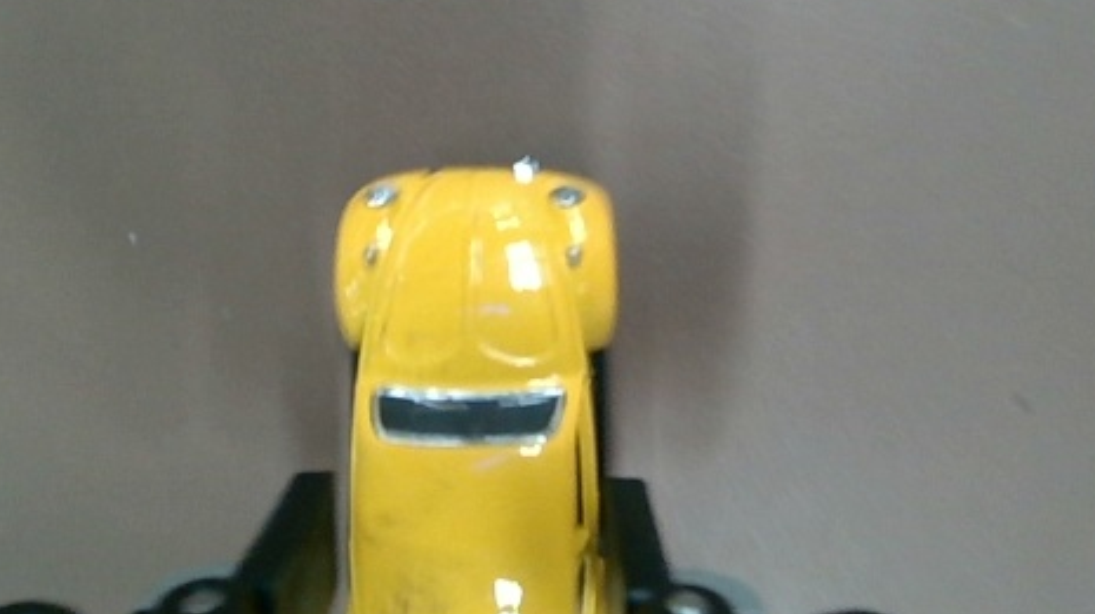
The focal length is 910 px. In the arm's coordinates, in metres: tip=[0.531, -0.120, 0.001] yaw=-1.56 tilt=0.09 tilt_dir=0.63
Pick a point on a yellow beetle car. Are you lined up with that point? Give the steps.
Yellow beetle car: at (472, 271)
Where the gripper would land: (473, 525)
Gap right in the picture: about 0.004 m
Gap up in the picture: about 0.050 m
Picture right, in the arm's axes = (cos(yaw), sin(yaw)) = (cos(-1.56), sin(-1.56)) = (0.011, -1.000)
Picture up, in the arm's axes = (-sin(yaw), cos(yaw)) = (1.000, 0.011)
Move = gap right * picture right + gap up * picture up = 0.004 * (0.011, -1.000) + 0.050 * (1.000, 0.011) = (0.050, -0.003) m
New position = tip + move = (0.531, -0.120) + (0.050, -0.003) = (0.581, -0.123) m
Length of the move = sqrt(0.050^2 + (-0.003)^2) = 0.050 m
Lined up (within 0.02 m)? 0.050 >= 0.02, so no
